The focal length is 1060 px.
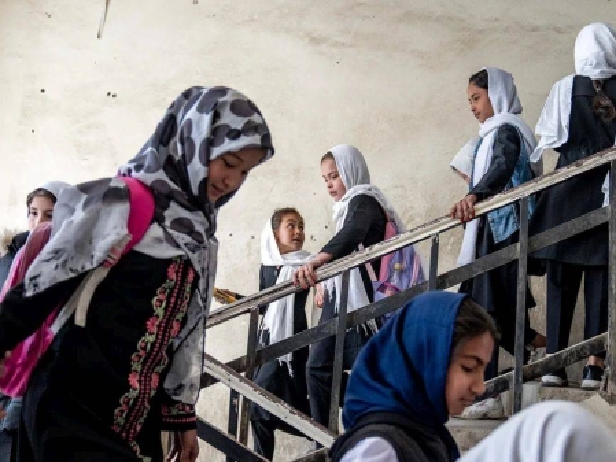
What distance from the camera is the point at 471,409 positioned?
441 cm

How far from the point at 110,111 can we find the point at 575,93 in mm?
3688

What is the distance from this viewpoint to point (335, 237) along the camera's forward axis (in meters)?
4.67

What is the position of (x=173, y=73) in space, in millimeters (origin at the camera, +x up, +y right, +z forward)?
(1082, -922, 7278)

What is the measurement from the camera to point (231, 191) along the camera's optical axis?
265 centimetres

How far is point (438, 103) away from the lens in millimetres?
6771

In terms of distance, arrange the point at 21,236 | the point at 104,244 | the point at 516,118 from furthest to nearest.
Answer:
1. the point at 516,118
2. the point at 21,236
3. the point at 104,244

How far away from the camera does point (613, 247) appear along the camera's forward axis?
3994 mm

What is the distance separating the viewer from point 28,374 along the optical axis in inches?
97.9

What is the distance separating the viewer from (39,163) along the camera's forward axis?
7.37 m

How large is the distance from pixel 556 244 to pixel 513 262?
0.35 meters

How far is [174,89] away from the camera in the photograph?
725 centimetres

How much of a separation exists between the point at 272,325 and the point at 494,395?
176 cm

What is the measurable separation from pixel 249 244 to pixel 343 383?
2.17 meters

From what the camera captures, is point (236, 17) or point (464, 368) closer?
point (464, 368)

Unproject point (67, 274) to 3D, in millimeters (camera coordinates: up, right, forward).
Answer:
(-100, -548, 2425)

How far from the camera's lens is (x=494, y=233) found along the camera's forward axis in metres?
4.59

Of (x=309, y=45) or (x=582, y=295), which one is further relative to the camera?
(x=309, y=45)

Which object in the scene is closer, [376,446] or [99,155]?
[376,446]

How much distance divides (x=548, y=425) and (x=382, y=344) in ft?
2.61

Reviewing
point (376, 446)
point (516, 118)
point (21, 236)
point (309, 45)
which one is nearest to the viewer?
point (376, 446)

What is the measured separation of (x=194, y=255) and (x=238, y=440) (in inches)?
62.9

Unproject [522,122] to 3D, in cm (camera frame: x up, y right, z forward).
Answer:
(49, 97, 480)
